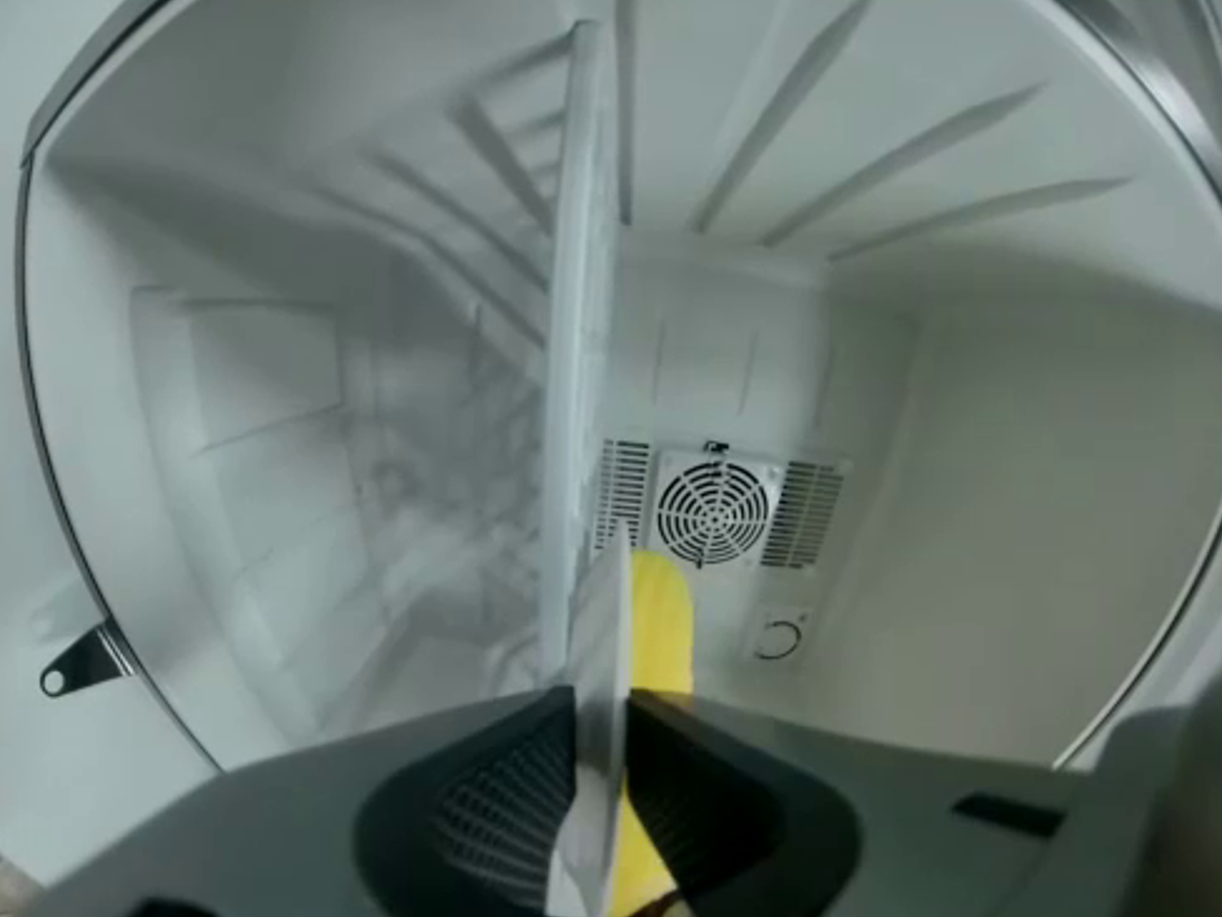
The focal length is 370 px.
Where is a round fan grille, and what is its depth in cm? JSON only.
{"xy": [717, 504], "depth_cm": 25.4}
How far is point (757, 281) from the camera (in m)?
0.202
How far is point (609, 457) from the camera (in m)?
0.255
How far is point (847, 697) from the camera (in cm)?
25.6
